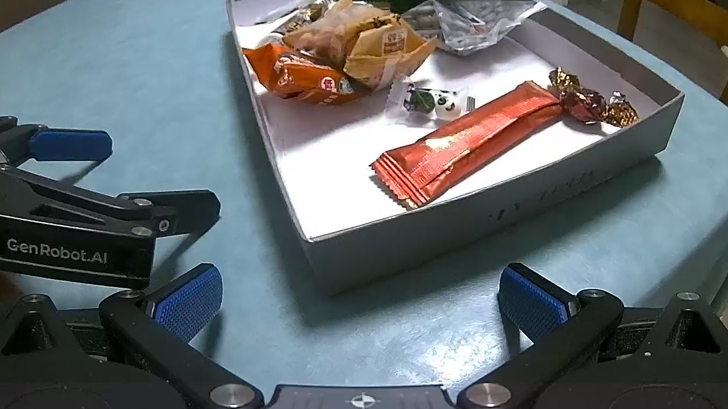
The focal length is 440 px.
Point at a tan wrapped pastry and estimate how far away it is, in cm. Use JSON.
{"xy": [365, 45], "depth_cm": 22.3}
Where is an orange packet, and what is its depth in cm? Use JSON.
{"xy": [301, 74], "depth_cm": 22.8}
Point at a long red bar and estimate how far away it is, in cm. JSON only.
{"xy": [470, 141], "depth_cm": 20.0}
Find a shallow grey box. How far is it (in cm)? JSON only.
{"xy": [499, 225], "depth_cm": 16.9}
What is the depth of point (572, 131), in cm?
21.1
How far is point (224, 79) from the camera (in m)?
0.300
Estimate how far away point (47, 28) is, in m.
0.533
